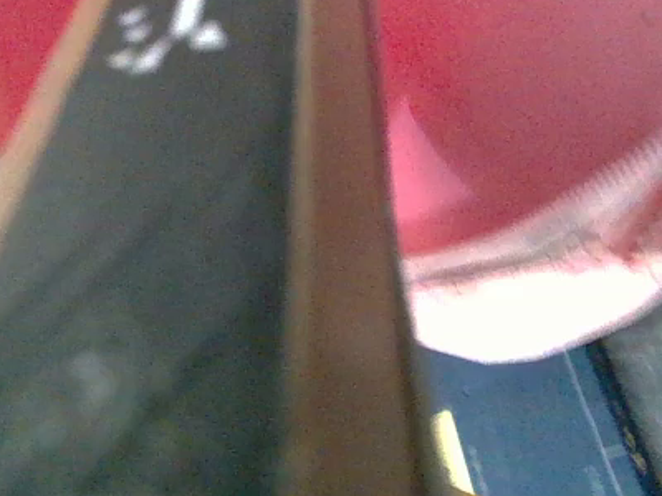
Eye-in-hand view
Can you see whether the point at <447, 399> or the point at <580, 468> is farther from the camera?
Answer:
the point at <447, 399>
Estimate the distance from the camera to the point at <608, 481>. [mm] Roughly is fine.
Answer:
approximately 239 millimeters
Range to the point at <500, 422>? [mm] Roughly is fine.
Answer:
approximately 293 millimeters
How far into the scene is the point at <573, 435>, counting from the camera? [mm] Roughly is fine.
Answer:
approximately 254 millimeters
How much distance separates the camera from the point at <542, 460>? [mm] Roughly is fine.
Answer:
approximately 269 millimeters
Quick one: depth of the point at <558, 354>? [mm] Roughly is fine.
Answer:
approximately 261 millimeters
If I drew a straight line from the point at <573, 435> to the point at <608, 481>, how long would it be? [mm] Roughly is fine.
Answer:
approximately 21 millimeters
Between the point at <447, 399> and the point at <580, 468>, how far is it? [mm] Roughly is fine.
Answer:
approximately 88 millimeters
